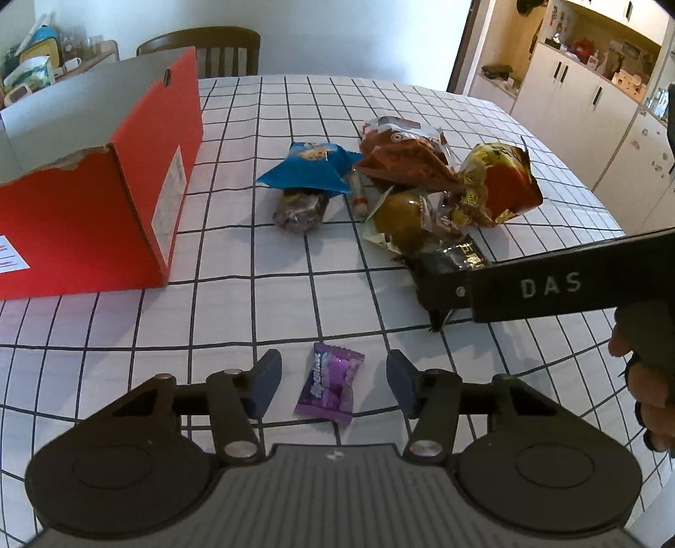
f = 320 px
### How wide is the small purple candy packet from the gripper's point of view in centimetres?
2

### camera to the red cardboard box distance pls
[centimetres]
10

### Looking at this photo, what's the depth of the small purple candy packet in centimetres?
15

